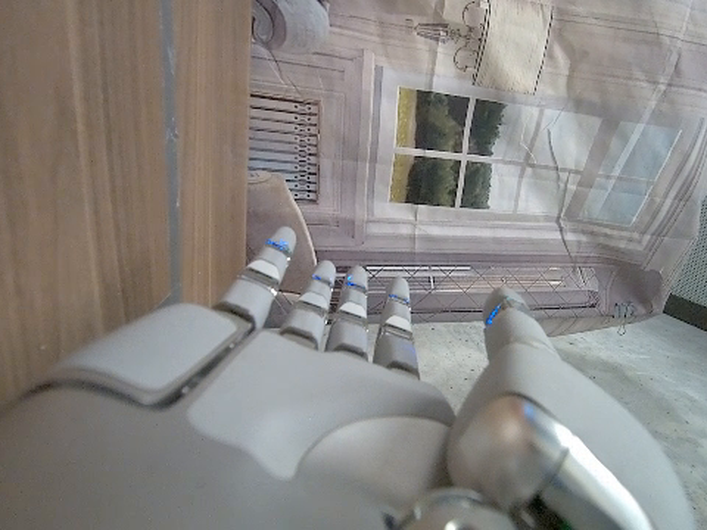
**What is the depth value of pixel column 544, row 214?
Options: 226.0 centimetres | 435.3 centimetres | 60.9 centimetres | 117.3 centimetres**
60.9 centimetres

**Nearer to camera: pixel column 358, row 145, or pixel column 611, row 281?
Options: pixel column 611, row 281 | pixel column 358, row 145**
pixel column 358, row 145

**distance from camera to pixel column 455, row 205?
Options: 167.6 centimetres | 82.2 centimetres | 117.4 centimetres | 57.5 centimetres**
57.5 centimetres

